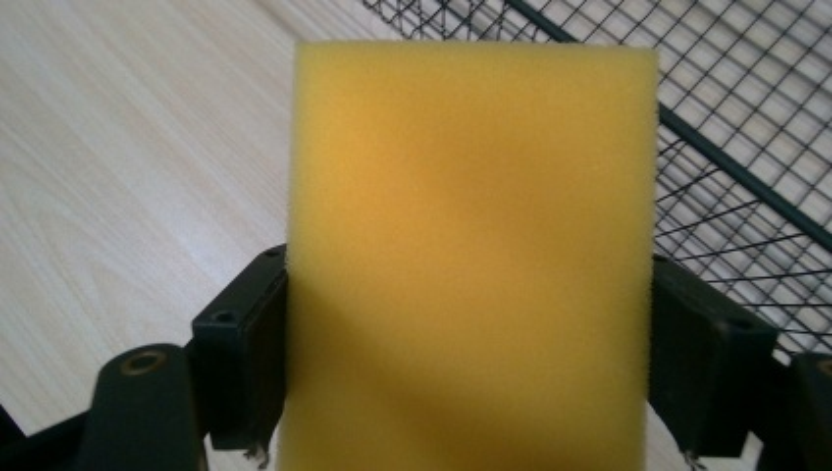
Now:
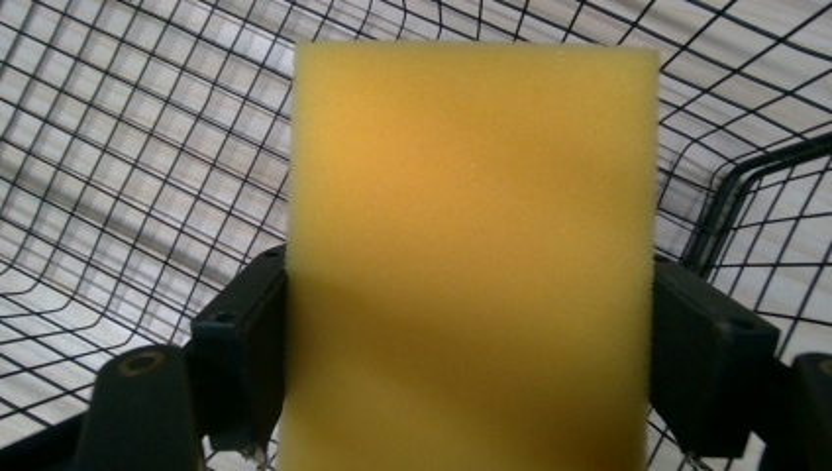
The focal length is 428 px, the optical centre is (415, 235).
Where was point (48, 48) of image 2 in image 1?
out of view
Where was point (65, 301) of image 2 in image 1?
hidden
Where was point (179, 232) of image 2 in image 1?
hidden
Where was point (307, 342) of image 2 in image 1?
moved
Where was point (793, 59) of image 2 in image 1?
out of view
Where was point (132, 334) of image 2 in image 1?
hidden
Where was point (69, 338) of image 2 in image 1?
hidden
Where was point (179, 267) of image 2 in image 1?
hidden
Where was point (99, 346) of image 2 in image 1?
hidden
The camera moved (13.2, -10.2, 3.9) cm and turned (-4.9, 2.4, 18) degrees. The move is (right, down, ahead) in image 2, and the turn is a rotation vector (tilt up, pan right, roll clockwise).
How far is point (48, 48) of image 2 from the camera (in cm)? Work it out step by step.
Match in image 1: out of view, so can't triangulate
Estimated depth ≈ 16.1 cm
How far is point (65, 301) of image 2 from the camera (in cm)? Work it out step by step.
Match in image 1: hidden, so can't triangulate
Estimated depth ≈ 15.5 cm
